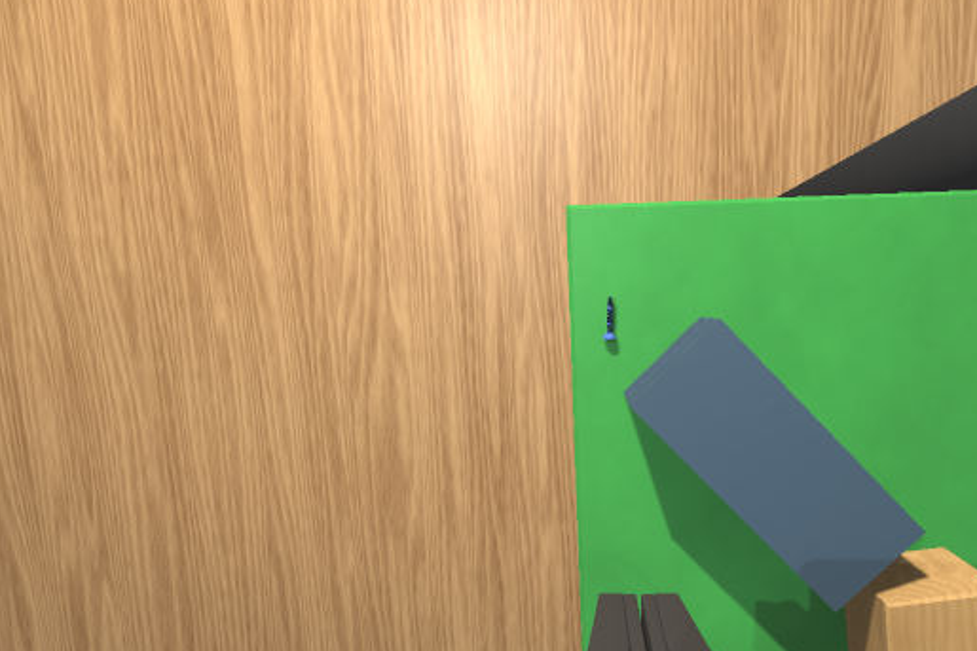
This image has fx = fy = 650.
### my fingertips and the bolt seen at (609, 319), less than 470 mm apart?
yes

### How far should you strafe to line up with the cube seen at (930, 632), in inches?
right 5.1 in

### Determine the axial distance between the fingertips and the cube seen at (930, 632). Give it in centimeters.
roughly 14.1 cm

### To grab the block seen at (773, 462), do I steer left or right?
right

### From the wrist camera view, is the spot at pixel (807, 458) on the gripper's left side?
no

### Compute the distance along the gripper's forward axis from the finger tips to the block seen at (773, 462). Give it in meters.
roughly 0.145 m

